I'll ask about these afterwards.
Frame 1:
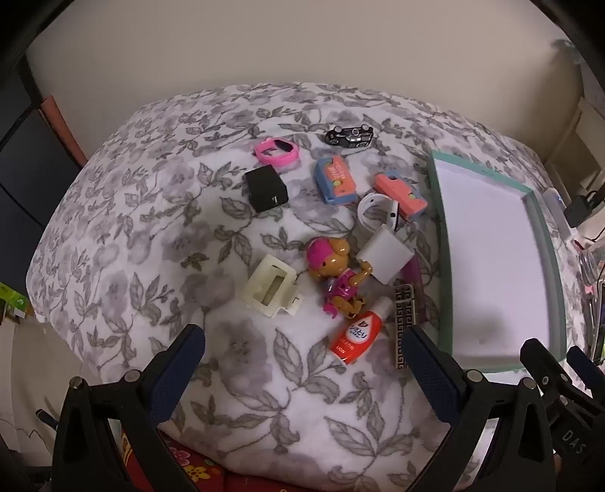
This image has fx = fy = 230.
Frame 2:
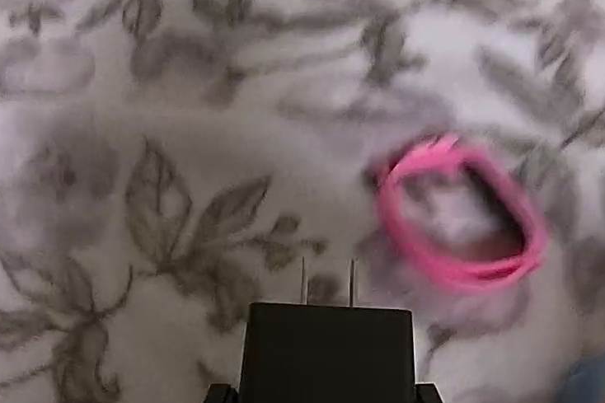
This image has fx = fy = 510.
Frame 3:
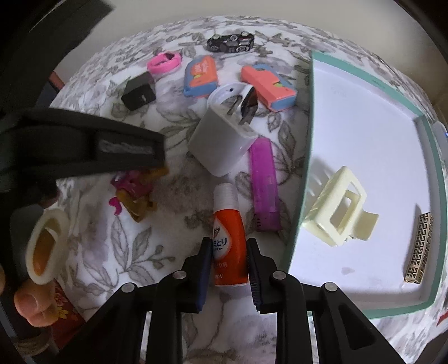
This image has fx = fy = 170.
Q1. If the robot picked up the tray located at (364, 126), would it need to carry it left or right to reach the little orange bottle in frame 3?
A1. left

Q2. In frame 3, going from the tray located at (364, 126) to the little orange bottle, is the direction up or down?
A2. down

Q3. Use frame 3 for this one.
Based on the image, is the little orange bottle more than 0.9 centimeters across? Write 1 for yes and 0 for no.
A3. 1

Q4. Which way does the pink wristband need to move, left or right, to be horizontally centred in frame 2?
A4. left

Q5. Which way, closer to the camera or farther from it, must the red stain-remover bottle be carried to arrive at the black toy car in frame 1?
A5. farther

